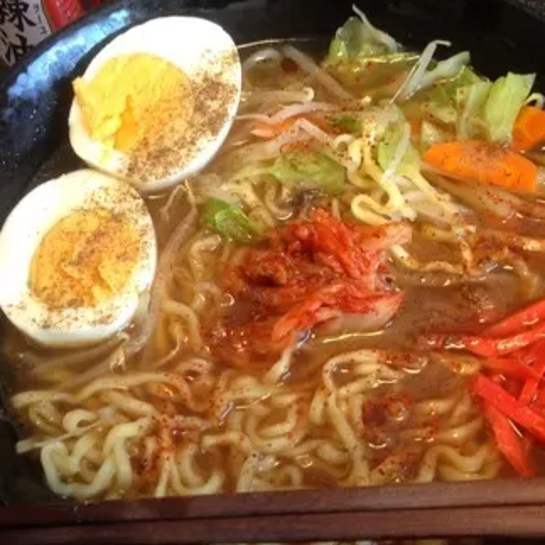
Camera-to-boiled egg half at (157, 102) range (centimetres)? Roughly is fine. Format: JSON
Answer:
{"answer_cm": 41}
What's the camera's distance to point (107, 179) (centimetres)? Roughly is fine. Format: JSON
Answer:
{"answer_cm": 40}
What's the 3D distance point (107, 179) to point (203, 420) (centimetres)? Roughly is fine. Format: JSON
Answer:
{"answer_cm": 8}
How far is point (375, 211) from where the picture was taken (centimetres)? Roughly is fine. Format: JSON
Answer:
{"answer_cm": 40}
how about point (159, 149), is it farther than 80 cm from the camera
Format: JSON
Answer:
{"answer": false}
